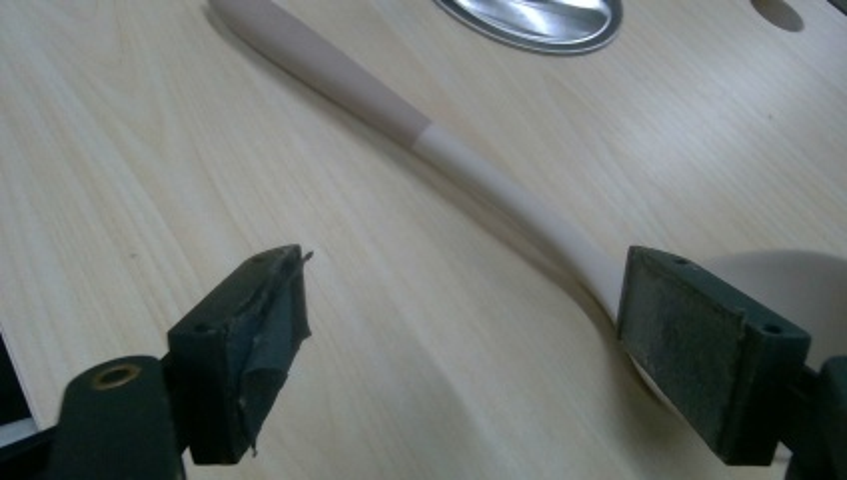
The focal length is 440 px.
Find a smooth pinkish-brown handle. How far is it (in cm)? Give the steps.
Position in the image: (280, 37)
Edge pixels: (306, 82), (331, 46)
Size in pixels = sqrt((331 - 306)**2 + (82 - 46)**2) = 44 px
True size ~ 2.0 cm
Depth = focal length * true size / size in pixels = 440 * 2.0 / 44 = 20.0 cm
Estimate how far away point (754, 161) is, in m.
0.26
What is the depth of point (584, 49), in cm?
26.1
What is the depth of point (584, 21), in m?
0.27
